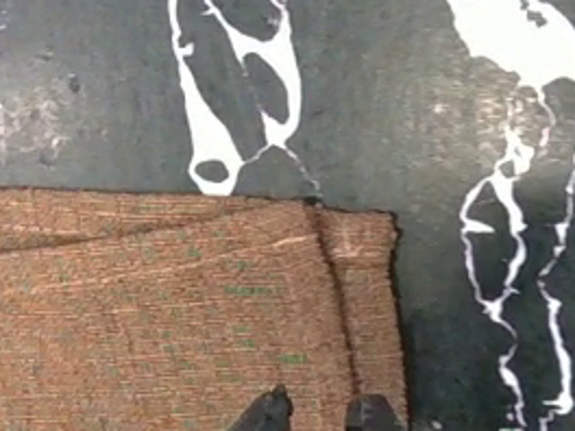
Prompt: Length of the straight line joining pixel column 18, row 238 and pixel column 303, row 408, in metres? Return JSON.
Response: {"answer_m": 0.070}

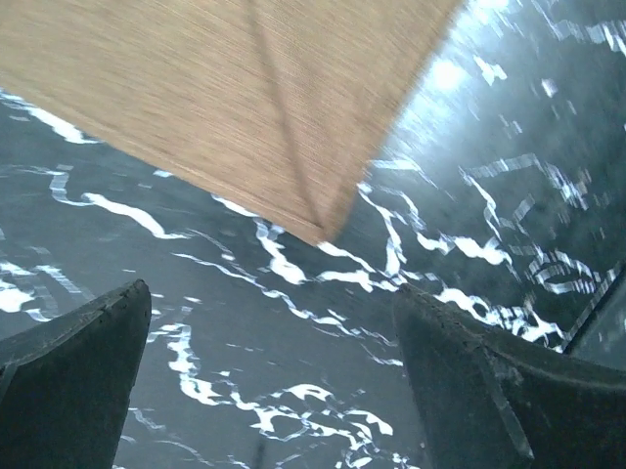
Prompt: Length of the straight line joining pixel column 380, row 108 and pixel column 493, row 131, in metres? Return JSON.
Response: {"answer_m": 0.066}

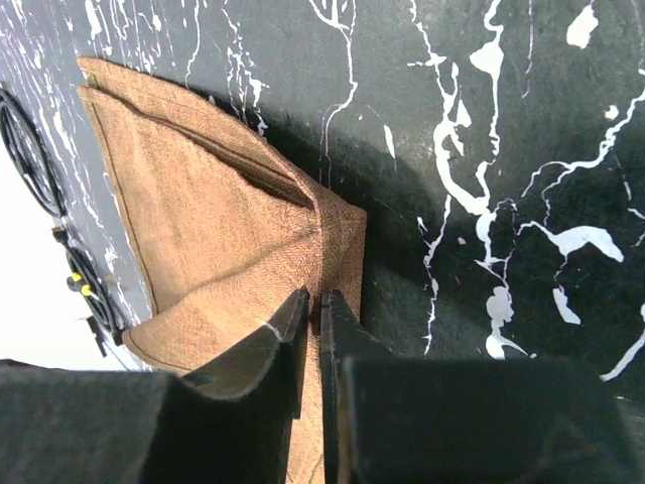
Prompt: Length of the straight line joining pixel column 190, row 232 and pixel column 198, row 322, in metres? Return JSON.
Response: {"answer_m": 0.066}

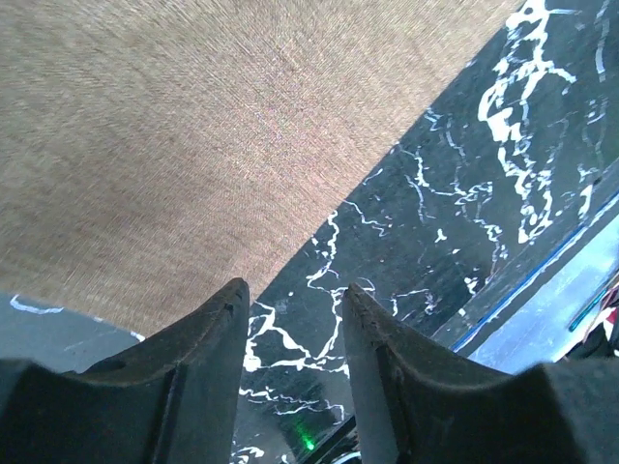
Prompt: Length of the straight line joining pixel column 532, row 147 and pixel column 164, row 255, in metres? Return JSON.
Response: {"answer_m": 0.264}

